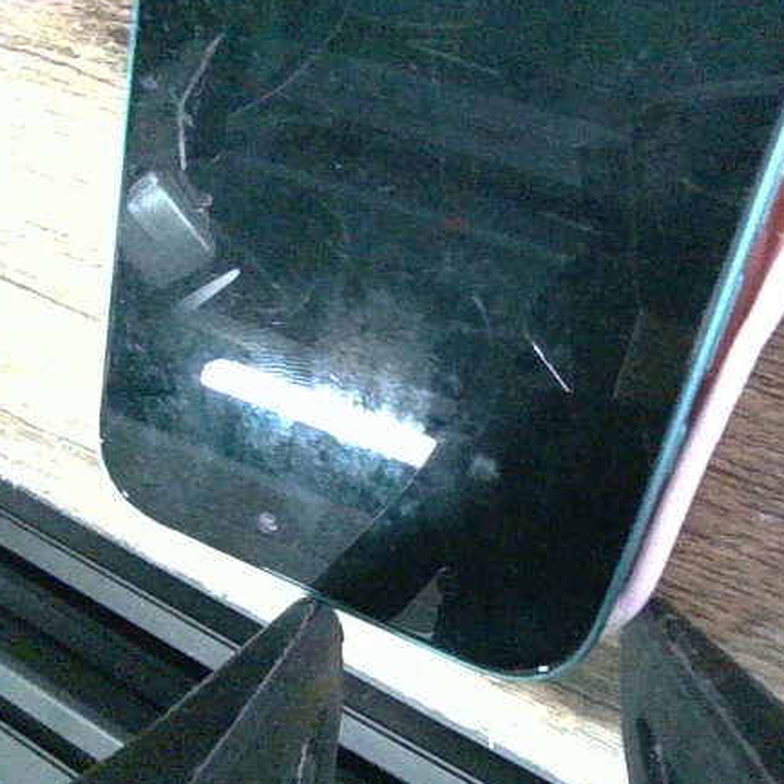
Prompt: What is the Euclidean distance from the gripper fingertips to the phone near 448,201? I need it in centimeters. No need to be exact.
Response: 6

